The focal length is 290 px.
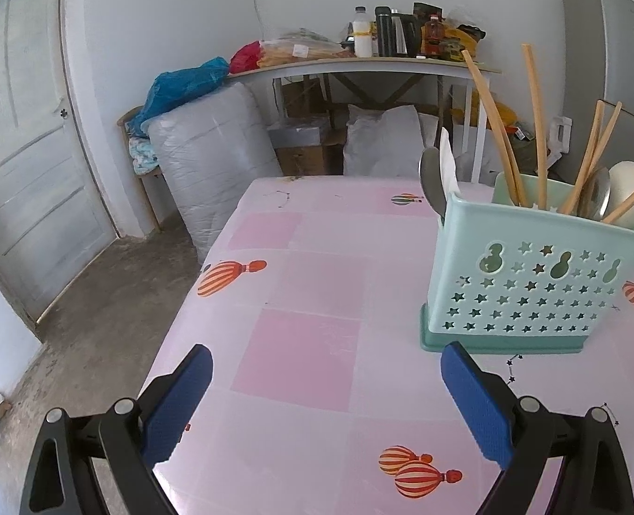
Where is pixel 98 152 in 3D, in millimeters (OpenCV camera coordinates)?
(-1147, -561, 1103)

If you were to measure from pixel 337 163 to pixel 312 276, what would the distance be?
1.278 meters

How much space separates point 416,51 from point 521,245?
1.093 meters

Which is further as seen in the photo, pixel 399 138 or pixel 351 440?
pixel 399 138

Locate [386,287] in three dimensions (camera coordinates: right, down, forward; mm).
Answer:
(72, 31, 290)

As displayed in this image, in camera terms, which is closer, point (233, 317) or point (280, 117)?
point (233, 317)

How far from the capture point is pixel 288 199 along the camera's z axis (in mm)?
469

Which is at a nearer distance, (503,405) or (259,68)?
(503,405)

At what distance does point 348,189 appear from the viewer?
0.480 meters

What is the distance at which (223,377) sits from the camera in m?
0.222

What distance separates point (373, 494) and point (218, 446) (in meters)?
0.118

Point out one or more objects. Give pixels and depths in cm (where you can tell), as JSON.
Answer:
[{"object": "pink balloon-print table", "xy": [308, 344], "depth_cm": 24.4}, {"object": "metal spoon", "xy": [431, 186]}, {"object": "mint-green utensil caddy", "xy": [532, 279], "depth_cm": 15.9}, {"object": "door", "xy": [14, 167]}, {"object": "cluttered side table", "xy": [373, 65], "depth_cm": 83.2}]

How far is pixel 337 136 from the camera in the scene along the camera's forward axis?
139.1cm

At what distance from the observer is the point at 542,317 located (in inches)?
6.93

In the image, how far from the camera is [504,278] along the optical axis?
0.542 ft

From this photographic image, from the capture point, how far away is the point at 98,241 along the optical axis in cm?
133.7

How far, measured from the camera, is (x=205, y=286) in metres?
0.326

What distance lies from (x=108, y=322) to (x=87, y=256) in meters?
0.648
